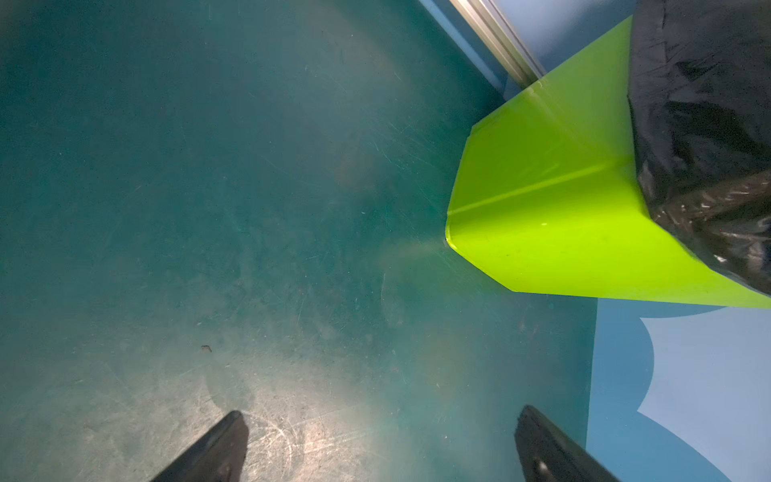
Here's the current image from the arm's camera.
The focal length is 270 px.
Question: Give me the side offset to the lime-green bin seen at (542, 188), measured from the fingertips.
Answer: Just about 18.2cm to the right.

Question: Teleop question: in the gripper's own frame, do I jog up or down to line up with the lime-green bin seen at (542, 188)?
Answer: It's up in the gripper's frame.

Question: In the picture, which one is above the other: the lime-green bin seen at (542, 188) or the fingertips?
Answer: In the picture, the lime-green bin seen at (542, 188) is above the fingertips.

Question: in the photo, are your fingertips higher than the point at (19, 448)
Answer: Yes.

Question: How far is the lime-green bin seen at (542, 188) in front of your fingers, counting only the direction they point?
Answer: About 23.5cm along the axis.

